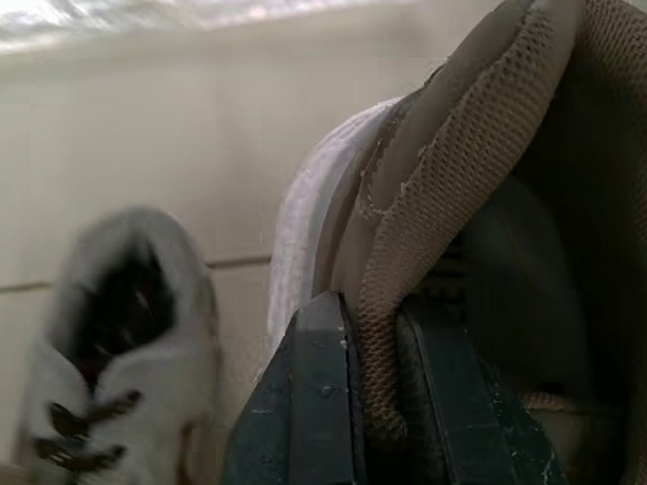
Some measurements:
**Question:** please estimate depth for the point at (510, 157)
Report lengths in metres.
**Answer:** 0.079

**Question:** Report the depth value at the point at (471, 152). Report lengths in metres.
**Answer:** 0.077

**Question:** What distance is the point at (636, 103) from the camera at? Report lengths in metres.
**Answer:** 0.081

**Question:** Which is at less depth: the point at (488, 258) or the point at (401, 385)?
**Answer:** point at (401, 385)

**Question:** what's the gap in depth from the point at (274, 385) to the point at (206, 35)
Report lengths in metres.
**Answer:** 0.201

**Question:** How far is the point at (636, 103) to the point at (488, 258)? Report lengths in metres.
**Answer:** 0.040

